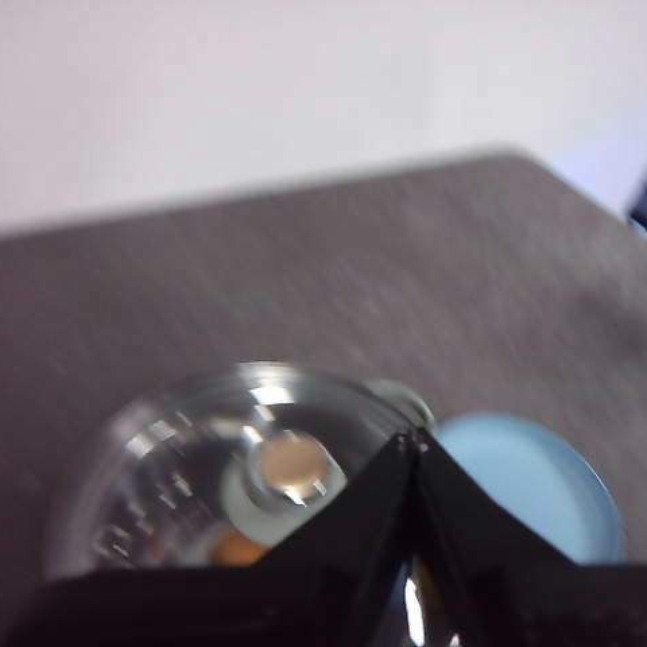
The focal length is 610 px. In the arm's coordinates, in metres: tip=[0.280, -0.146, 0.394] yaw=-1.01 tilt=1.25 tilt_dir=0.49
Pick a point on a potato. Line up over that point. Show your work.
Potato: pixel (240, 550)
Spot straight below the gripper: below the image
Error right in the image: about -0.054 m
Error up in the image: about 0.126 m
Image right, in the arm's axes = (cos(yaw), sin(yaw)) = (cos(-1.01), sin(-1.01)) = (0.532, -0.847)
Image up, in the arm's axes = (-sin(yaw), cos(yaw)) = (0.847, 0.532)
Move = error right * image right + error up * image up = -0.054 * (0.532, -0.847) + 0.126 * (0.847, 0.532) = (0.078, 0.113) m
Goal = tip + move = (0.280, -0.146) + (0.078, 0.113) = (0.358, -0.033) m
Distance to move = sqrt(0.078^2 + 0.113^2) = 0.137 m
Lined up before the move (within 0.02 m)? 0.137 >= 0.02, so no
